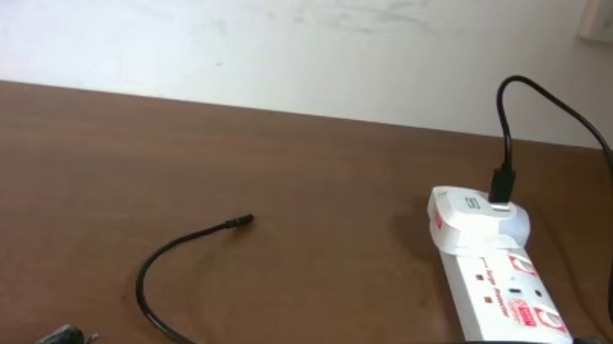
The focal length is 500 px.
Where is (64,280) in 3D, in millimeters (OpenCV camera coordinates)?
(-161, 73, 337)

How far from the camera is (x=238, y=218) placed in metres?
0.41

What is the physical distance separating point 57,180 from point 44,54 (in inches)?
9.10

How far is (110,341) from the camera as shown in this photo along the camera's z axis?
0.974 feet

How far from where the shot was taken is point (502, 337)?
299 millimetres

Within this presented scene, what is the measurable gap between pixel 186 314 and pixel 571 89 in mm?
532

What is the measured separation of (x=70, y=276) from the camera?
34.1 centimetres

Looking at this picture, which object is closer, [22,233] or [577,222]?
[22,233]

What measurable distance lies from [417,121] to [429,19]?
12.8 centimetres

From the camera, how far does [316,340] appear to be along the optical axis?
12.33 inches

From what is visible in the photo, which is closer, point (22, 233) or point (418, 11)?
point (22, 233)

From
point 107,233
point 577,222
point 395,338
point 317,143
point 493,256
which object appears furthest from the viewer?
point 317,143

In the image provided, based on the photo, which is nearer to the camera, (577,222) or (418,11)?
(577,222)

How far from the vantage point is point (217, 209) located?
0.43 metres

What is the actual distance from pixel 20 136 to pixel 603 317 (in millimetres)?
545

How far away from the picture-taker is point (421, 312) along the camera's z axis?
345mm

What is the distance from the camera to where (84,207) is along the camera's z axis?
409mm

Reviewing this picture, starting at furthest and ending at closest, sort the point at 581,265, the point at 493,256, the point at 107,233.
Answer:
the point at 581,265
the point at 107,233
the point at 493,256

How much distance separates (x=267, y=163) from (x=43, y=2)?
1.047 feet

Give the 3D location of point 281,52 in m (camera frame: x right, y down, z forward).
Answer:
(-0.029, -0.142, 0.589)

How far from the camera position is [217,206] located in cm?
43.1

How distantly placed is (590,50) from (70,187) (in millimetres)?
585

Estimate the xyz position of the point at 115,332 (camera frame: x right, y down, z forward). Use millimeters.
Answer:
(-115, 97, 303)
